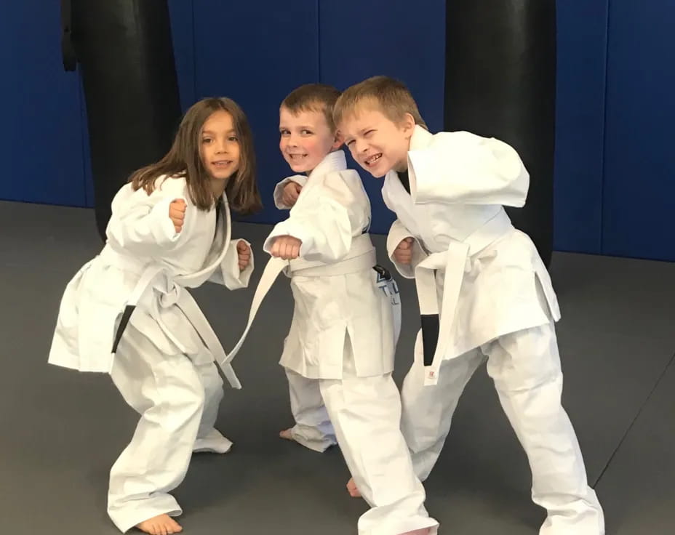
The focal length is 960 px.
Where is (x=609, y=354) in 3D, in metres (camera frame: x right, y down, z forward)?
(0.99, 0.32, 3.50)

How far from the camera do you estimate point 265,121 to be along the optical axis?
17.7 feet

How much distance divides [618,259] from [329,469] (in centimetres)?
257

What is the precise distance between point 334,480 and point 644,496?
81cm

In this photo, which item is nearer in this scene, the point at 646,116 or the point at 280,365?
the point at 280,365

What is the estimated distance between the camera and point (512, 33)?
147 inches

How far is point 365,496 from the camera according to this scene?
2328 millimetres

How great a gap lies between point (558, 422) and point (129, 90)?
2933 millimetres

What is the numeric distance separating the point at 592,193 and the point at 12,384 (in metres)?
2.88

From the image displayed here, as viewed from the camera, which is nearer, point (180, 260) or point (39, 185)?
point (180, 260)

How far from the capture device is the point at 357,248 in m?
2.46

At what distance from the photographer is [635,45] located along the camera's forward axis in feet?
14.8

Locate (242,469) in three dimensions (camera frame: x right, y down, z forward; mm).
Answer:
(-267, 568, 2715)

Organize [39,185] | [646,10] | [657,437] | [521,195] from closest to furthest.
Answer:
[521,195], [657,437], [646,10], [39,185]

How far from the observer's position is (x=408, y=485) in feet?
7.64

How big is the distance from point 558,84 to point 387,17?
0.95 metres

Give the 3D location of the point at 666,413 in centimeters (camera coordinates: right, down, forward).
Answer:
(102, 45, 299)

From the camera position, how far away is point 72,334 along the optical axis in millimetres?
2453

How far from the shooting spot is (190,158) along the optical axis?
2457mm

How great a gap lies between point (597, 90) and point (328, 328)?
2744 millimetres

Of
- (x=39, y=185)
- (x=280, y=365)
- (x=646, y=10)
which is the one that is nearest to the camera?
(x=280, y=365)

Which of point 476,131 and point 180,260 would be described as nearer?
point 180,260

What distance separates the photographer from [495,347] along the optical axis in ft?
7.39
